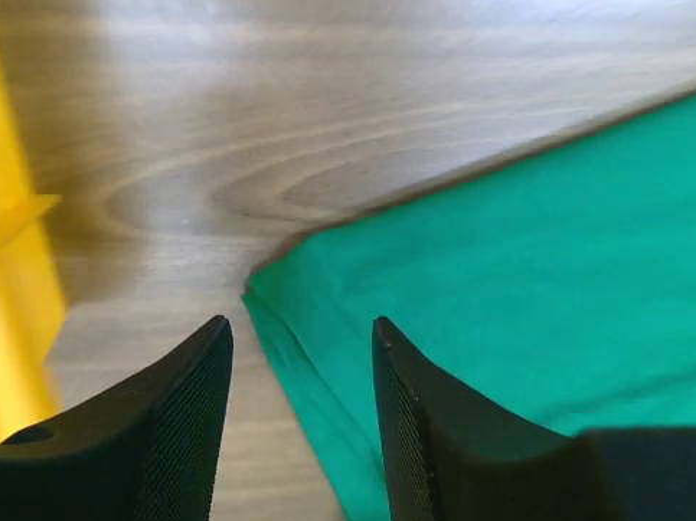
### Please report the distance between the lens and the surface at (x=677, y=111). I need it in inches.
7.2 in.

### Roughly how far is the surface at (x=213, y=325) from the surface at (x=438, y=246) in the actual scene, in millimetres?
84 mm.

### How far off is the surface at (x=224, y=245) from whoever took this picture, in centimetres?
18.9 cm.

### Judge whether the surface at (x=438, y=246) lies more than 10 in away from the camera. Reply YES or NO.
NO.

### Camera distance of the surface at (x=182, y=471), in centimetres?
11.1 cm.

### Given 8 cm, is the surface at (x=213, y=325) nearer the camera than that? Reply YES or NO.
NO.

